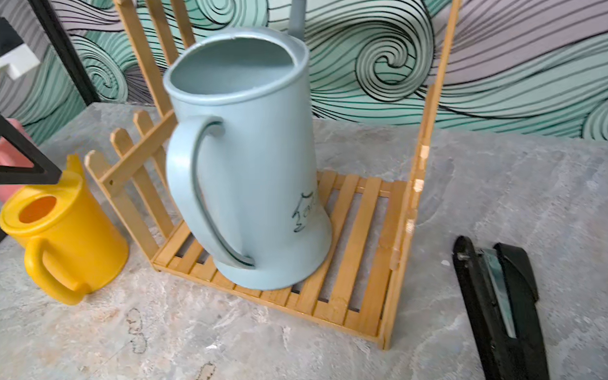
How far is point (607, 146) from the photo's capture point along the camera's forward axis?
0.504m

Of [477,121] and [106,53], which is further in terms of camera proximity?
[106,53]

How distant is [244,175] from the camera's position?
260 mm

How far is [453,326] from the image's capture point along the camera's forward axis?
0.335 metres

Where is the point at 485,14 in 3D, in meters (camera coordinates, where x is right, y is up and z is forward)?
(0.233, 0.213, 0.490)

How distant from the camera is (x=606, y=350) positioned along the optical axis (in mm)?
318

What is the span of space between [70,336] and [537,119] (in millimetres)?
690

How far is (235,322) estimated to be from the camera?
1.129 ft

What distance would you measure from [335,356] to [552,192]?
337 mm

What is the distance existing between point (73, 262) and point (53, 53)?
62.1cm

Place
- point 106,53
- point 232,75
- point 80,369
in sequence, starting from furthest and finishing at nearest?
point 106,53, point 80,369, point 232,75

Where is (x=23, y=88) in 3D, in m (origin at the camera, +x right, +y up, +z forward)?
(-0.621, 0.209, 0.656)

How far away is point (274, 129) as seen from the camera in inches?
9.68

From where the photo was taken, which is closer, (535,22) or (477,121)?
(535,22)

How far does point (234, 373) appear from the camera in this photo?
30.7 centimetres

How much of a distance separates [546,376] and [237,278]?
0.899ft

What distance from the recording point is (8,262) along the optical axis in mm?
410

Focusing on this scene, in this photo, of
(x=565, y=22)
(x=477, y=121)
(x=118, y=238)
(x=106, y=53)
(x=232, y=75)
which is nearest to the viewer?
(x=232, y=75)

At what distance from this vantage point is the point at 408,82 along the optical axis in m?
0.568

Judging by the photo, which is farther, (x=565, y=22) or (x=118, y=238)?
(x=565, y=22)

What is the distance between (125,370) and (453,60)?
0.581m

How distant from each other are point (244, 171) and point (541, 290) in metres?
0.321

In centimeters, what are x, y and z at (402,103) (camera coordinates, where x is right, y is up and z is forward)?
(15.8, 13.1, 58.8)
